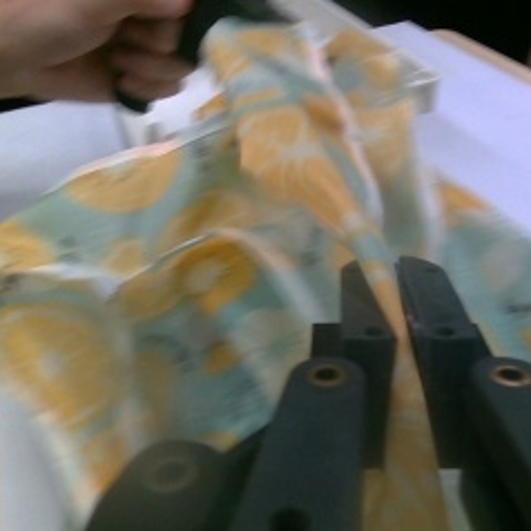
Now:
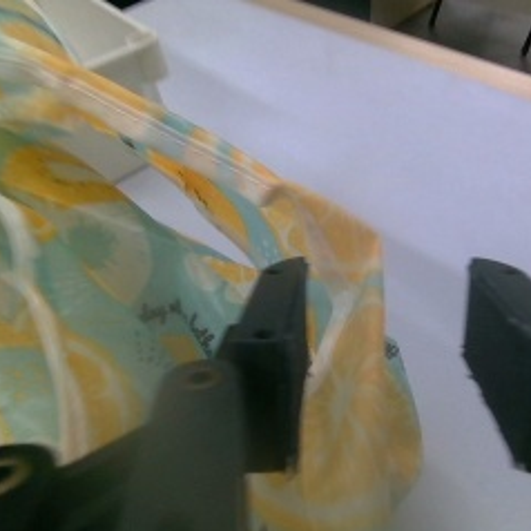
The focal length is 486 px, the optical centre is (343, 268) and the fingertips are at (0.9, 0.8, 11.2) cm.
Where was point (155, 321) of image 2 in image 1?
[513, 316]
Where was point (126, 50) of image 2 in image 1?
[415, 84]
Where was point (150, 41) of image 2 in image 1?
[433, 79]
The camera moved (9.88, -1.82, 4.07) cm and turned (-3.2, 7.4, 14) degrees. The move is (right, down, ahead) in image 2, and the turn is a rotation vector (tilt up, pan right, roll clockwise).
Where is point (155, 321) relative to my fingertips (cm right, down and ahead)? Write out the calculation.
Match in image 1: (513, 316)
Lens distortion: small
With the camera's turn undone = (513, 316) rotated by (3.2, -7.4, -14) degrees = (449, 254)
Disparity in x = 449 - 155 = 294 px
Pixels from centre = 449 - 343 = 106 px
Depth = (focal length * move right - pixels from centre * move ahead) / disparity = (486 * 9.88 - 106 * 4.07) / 294 = (4801.68 - 431.42) / 294 = 4370.26 / 294 = 14.9 cm
Right of the camera = (x - centre x) * depth / focal length = (155 - 343) * 14.9 / 486 = -5.8 cm
Down from the camera = (y - centre y) * depth / focal length = (321 - 268) * 14.9 / 486 = 1.6 cm
From the fingertips = (right, down, depth) - fingertips = (-5.8, 1.6, 14.9) - (0.9, 0.8, 11.2) = (-6.7, 0.8, 3.7) cm
Would the fingertips close on that exact spot? no
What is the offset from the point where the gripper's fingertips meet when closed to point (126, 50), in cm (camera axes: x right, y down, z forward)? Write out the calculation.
Match in image 1: (415, 84)
Lens distortion: small
With the camera's turn undone = (415, 84) rotated by (3.2, -7.4, -14) degrees = (303, 49)
Disparity in x = 303 - 126 = 177 px
Pixels from centre = 303 - 343 = -40 px
Depth = (focal length * move right - pixels from centre * move ahead) / disparity = (486 * 9.88 - (-40) * 4.07) / 177 = (4801.68 - (-162.8)) / 177 = 4964.48 / 177 = 28.0 cm
Right of the camera ~ -12.7 cm
Down from the camera ~ -12.7 cm
From the fingertips = (right, down, depth) - fingertips = (-12.7, -12.7, 28.0) - (0.9, 0.8, 11.2) = (-13.6, -13.5, 16.8) cm
Would the fingertips close on that exact spot? no
